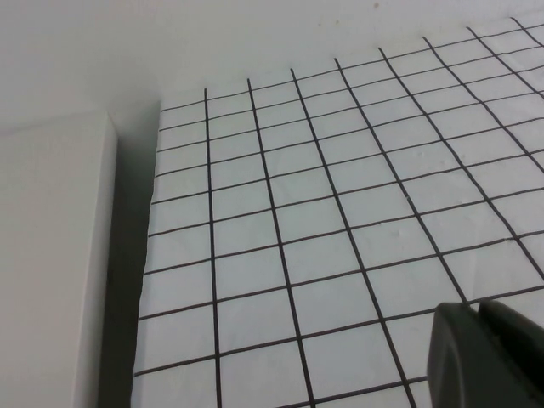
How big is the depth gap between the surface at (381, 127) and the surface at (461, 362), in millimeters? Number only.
205

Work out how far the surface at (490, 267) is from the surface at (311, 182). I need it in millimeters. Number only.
96

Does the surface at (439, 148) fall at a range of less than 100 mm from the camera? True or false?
False.

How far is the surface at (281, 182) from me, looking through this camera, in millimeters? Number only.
273

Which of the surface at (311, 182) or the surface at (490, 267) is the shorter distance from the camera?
surface at (490, 267)

